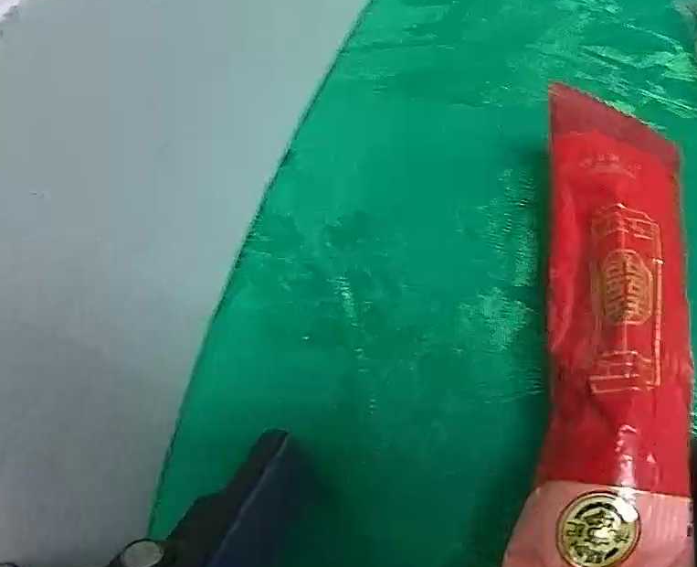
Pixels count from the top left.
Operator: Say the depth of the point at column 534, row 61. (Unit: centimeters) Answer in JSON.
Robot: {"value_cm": 20.7}
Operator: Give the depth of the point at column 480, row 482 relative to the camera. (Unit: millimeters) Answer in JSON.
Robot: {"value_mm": 114}
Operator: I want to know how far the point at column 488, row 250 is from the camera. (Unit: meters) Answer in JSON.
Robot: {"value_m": 0.152}
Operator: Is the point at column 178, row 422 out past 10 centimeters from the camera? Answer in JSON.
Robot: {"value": true}
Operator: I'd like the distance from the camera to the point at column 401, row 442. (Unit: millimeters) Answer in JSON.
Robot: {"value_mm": 124}
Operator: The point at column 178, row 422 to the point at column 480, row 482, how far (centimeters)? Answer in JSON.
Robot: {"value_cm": 7.7}
